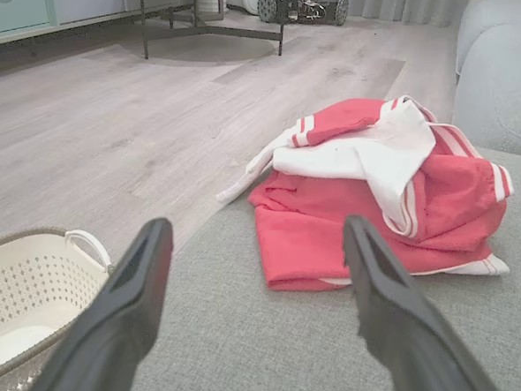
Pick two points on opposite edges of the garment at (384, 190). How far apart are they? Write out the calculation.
Actual size: about 19.6 cm
Endpoints: (250, 202), (510, 179)
Size in the image = sqrt((510 - 250)^2 + (202 - 179)^2) = 261 px
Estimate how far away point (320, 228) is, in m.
0.309
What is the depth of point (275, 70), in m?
2.076
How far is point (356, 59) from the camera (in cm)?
234.7
